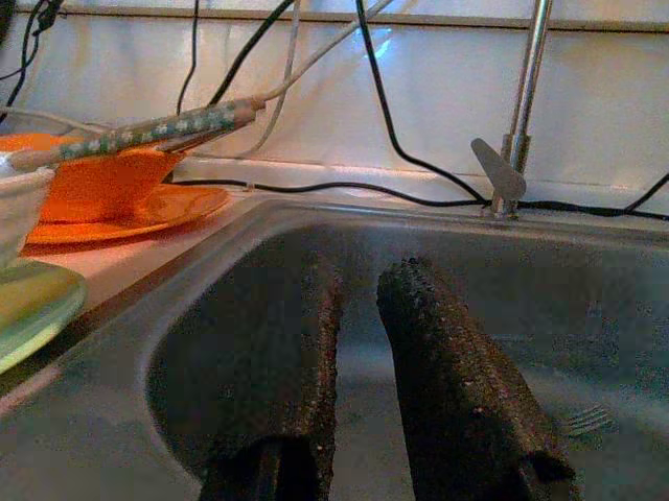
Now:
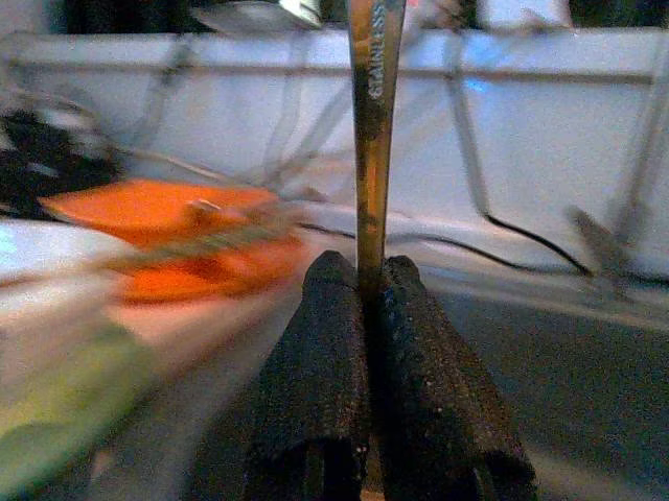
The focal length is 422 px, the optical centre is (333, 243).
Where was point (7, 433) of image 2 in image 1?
out of view
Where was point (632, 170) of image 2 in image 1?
[518, 104]
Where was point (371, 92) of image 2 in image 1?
moved
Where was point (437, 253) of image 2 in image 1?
[354, 197]
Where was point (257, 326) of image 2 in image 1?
[190, 259]
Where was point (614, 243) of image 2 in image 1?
[509, 167]
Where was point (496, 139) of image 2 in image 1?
[400, 84]
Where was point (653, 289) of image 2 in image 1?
[539, 211]
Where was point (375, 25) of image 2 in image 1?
out of view
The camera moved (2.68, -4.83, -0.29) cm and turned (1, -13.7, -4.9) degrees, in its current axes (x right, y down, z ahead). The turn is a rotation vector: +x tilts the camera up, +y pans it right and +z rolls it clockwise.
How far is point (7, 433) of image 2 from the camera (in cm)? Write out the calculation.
Match in image 1: out of view, so can't triangulate
Estimated depth ≈ 15.6 cm
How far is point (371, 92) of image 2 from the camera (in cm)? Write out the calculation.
Match in image 1: it moved, so can't triangulate
Estimated depth ≈ 7.4 cm
